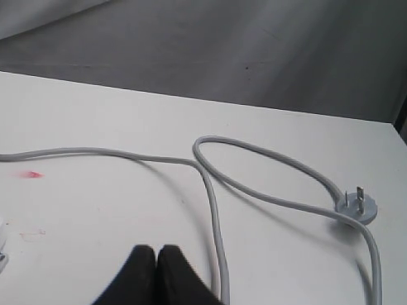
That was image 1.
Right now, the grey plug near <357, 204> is 14.7 inches from the gripper tips.
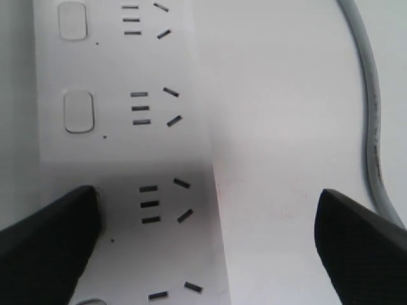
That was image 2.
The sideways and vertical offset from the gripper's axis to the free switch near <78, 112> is 1.9 inches left and 1.6 inches up.
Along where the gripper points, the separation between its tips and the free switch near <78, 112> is 0.7 inches.
